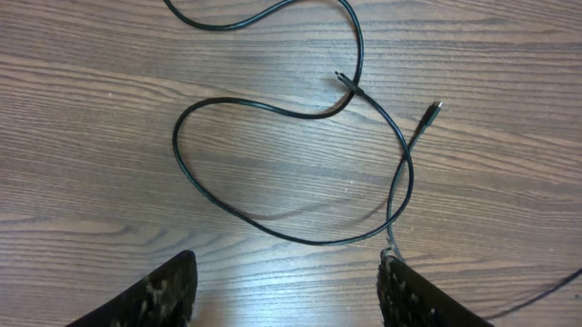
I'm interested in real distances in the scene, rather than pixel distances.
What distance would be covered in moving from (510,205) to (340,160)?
22.8 cm

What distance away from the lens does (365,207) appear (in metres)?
0.348

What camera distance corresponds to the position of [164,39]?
297 millimetres

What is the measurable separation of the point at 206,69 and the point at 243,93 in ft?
0.144

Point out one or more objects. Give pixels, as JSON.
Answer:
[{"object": "thin black looped cable", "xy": [175, 144]}]

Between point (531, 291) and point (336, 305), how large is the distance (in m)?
0.265

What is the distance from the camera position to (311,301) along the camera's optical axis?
363 mm

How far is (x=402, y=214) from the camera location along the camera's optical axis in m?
0.355

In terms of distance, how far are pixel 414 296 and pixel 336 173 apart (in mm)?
270

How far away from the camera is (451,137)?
13.53 inches

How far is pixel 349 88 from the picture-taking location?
0.323 meters

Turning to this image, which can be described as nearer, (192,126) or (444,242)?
(192,126)

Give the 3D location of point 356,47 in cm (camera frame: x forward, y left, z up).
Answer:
(31.6, -7.0, 12.5)

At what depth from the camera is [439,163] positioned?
13.69 inches

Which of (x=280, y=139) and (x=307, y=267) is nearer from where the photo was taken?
(x=280, y=139)

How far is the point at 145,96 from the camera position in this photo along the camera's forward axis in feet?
1.000

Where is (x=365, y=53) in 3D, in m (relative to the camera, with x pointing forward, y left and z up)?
(0.318, -0.079, 0.120)
